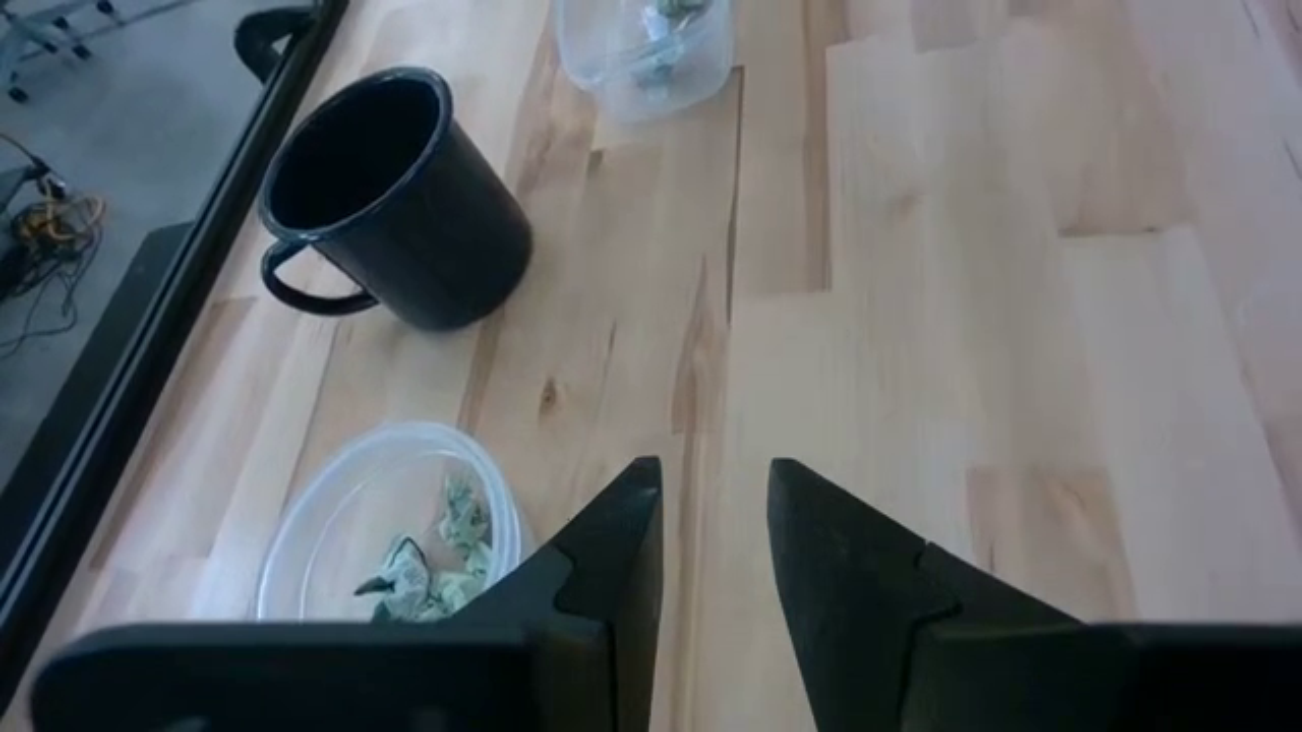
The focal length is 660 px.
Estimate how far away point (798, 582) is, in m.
0.090
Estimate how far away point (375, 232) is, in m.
0.275
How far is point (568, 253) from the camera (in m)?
0.343
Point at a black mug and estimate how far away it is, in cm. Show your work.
Position in the image: (369, 151)
Edges: (314, 114), (442, 329)
Size in pixels = sqrt((442 - 314)^2 + (329 - 114)^2) = 250 px
Real size: about 11.9 cm
Distance = focal length * real size / size in pixels = 660 * 11.9 / 250 = 31.4 cm
